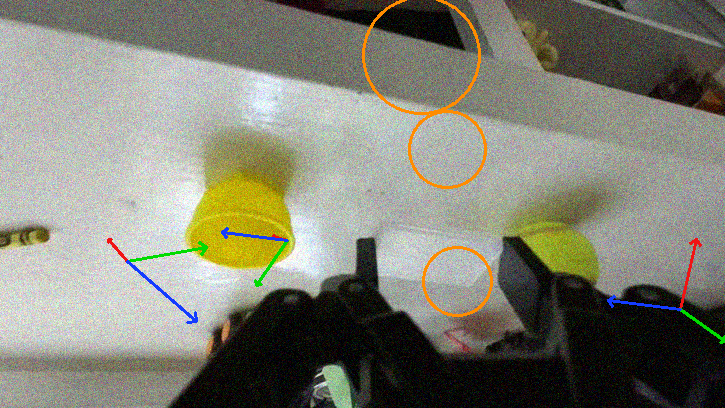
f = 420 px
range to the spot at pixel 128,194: 24 cm.
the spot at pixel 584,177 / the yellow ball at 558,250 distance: 5 cm.
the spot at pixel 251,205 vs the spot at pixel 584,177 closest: The spot at pixel 251,205.
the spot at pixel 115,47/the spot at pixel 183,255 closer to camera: The spot at pixel 115,47.
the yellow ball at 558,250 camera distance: 27 cm.
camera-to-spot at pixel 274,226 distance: 25 cm.
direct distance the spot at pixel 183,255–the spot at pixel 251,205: 12 cm.
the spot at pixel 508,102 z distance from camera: 23 cm.
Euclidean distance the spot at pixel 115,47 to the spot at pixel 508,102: 19 cm.
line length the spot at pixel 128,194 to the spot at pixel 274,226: 9 cm.
